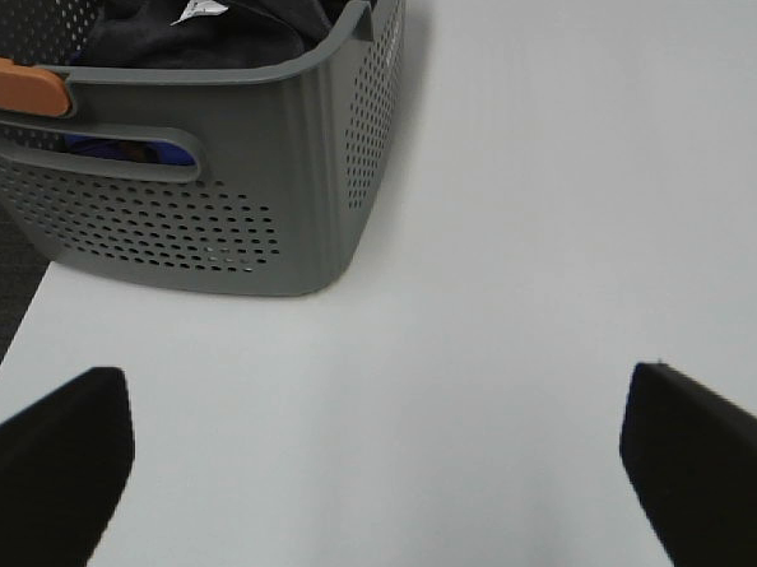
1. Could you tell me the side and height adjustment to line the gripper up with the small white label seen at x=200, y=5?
12.2 centimeters left and 7.2 centimeters up.
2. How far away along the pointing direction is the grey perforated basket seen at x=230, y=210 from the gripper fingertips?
23.7 centimeters.
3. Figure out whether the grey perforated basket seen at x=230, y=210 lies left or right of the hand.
Left.
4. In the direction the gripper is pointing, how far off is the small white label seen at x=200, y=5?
38.4 centimeters.
